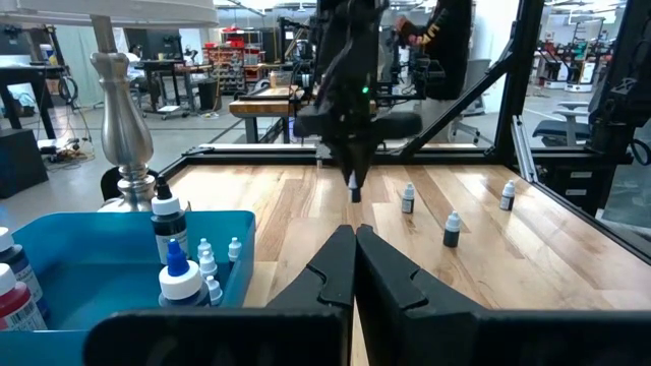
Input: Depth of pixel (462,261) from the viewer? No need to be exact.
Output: Roughly 0.4 metres.
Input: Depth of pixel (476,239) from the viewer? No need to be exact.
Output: Roughly 0.5 metres.
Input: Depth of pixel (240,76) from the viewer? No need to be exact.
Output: Roughly 4.8 metres.
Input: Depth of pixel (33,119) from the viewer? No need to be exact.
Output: Roughly 4.2 metres.
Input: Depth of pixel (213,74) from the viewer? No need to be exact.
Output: Roughly 4.9 metres.
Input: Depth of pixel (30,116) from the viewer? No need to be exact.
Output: Roughly 4.2 metres.
